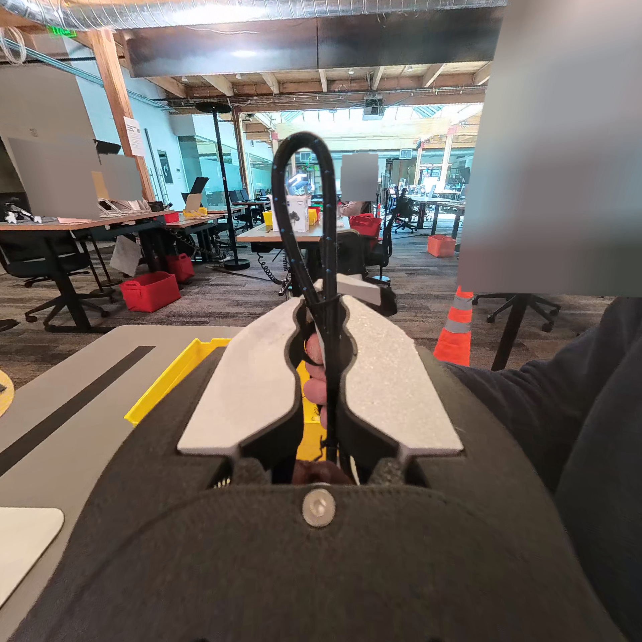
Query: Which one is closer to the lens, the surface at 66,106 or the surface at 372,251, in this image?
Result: the surface at 372,251
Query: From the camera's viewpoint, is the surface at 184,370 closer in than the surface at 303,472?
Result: no
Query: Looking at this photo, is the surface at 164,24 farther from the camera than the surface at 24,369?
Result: yes
